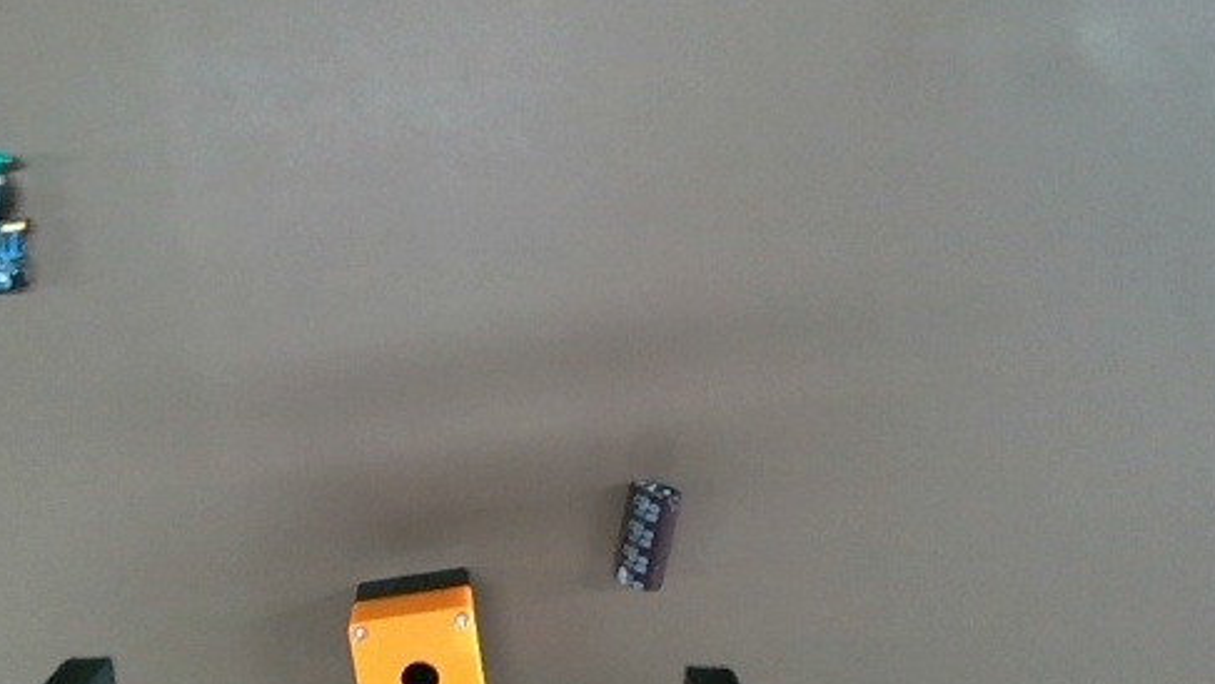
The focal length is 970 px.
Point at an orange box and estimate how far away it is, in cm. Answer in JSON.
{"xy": [412, 622], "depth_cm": 55.0}
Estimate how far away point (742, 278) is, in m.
0.59
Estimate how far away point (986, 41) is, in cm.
57.5
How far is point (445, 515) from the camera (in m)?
0.61
